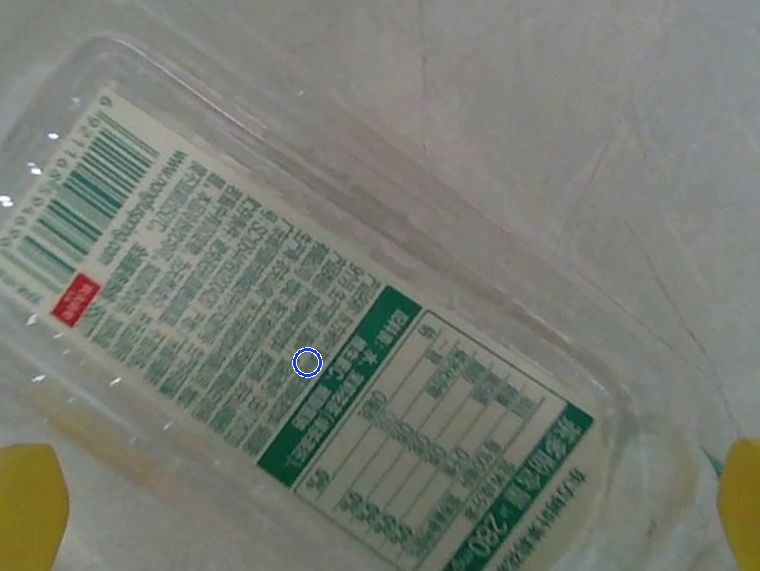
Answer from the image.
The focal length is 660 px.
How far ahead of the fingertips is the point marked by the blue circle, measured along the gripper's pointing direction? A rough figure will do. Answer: 43 millimetres
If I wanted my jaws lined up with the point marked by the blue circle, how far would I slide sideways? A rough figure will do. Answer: 17 millimetres left
